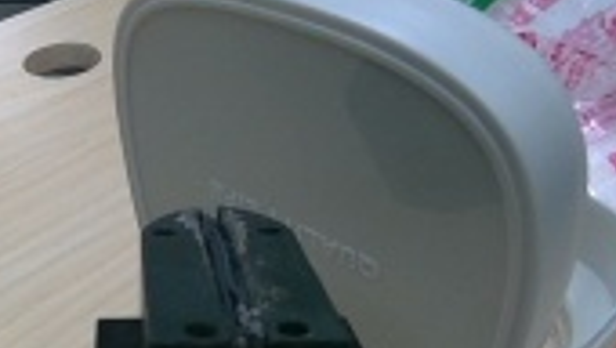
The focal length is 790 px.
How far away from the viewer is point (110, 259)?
32.3 cm

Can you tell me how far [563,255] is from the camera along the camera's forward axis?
0.338 feet

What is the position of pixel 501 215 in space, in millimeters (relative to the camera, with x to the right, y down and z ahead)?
(22, 5, 96)

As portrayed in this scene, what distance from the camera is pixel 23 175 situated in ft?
1.213

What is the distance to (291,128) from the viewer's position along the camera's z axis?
0.365 feet

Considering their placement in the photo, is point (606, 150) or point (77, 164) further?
point (77, 164)

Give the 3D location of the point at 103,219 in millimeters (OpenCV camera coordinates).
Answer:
(-92, 20, 345)

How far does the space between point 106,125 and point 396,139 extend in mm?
335

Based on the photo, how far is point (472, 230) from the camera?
100mm

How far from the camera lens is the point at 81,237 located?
334mm

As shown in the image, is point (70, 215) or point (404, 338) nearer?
point (404, 338)

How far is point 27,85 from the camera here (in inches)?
17.66

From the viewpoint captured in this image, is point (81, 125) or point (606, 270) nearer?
point (606, 270)

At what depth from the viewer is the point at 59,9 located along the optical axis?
0.543 m

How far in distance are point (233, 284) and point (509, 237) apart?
3.3 centimetres

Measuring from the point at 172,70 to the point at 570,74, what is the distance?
282 mm

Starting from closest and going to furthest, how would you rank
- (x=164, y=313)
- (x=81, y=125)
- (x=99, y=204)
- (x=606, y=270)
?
1. (x=164, y=313)
2. (x=606, y=270)
3. (x=99, y=204)
4. (x=81, y=125)

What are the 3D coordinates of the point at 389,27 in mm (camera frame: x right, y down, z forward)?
(9, -17, 94)

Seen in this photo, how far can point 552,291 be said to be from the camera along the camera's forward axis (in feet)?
0.345

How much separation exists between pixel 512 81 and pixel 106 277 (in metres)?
0.249

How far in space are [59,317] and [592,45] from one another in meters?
0.271

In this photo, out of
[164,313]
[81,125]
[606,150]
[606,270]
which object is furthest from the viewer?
[81,125]

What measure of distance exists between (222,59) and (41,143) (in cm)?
31.1
